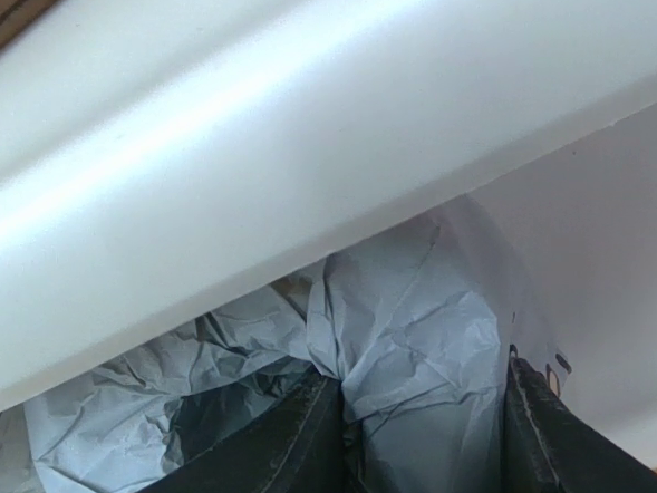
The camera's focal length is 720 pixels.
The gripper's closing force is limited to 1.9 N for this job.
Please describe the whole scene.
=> A smooth, pale surface with a straight edge runs diagonally across the upper part of the view. Below it, two dark gripper fingers reach in from the bottom around crumpled, greyish-white material. A plain pale surface fills the right side, and a small brown patch shows in the top left corner.
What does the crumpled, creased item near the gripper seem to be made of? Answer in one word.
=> Paper
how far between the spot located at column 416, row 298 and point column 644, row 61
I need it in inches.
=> ~2.3 in.
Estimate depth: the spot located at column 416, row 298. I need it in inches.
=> ~4.7 in.
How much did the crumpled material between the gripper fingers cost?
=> I can't tell its cost from the photo.
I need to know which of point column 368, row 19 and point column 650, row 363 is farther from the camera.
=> Point column 650, row 363.
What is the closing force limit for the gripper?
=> The closing force limit is 1.9 N.
